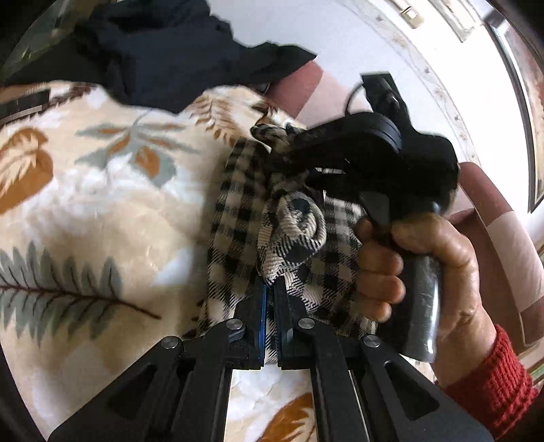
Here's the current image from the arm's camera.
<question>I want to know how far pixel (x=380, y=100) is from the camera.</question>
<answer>0.136 m</answer>
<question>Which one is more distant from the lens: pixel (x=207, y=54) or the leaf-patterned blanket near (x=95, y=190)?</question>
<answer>pixel (x=207, y=54)</answer>
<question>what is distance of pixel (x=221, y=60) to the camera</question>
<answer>0.285 m</answer>
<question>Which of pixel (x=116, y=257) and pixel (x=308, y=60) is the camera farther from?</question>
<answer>pixel (x=308, y=60)</answer>
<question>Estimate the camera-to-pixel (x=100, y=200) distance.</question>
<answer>0.136 m</answer>
